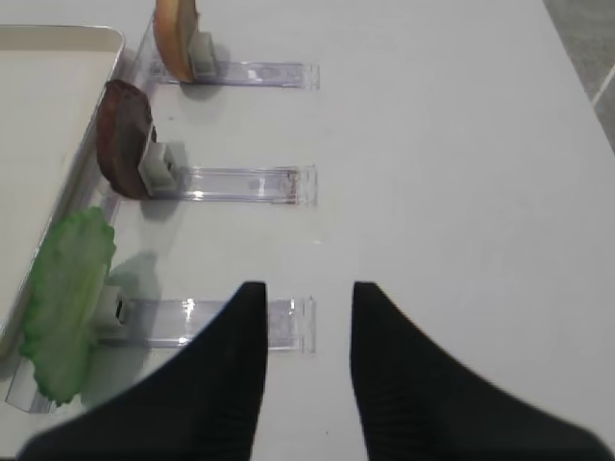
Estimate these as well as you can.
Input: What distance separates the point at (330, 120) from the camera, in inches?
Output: 17.8
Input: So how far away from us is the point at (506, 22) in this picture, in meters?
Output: 0.548
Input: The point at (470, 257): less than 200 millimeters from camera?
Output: no
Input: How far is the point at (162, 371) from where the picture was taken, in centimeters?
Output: 7.8
